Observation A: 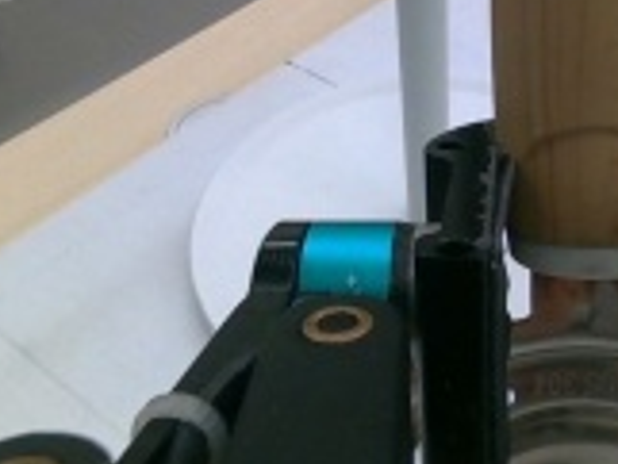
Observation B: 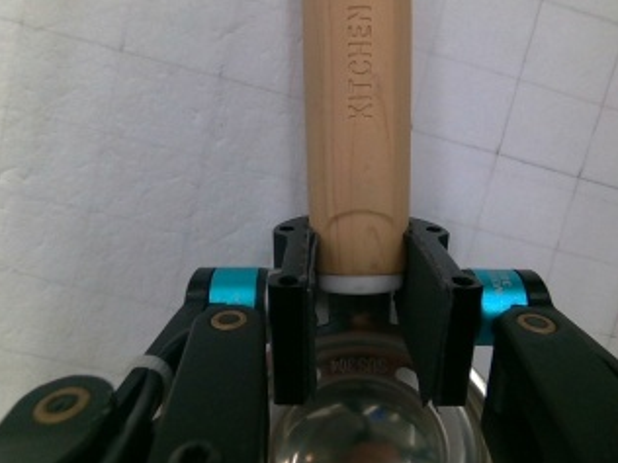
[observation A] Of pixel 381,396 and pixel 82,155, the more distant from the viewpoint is pixel 82,155.
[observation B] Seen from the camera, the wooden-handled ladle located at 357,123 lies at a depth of 8 cm.
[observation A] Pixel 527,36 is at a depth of 8 cm.
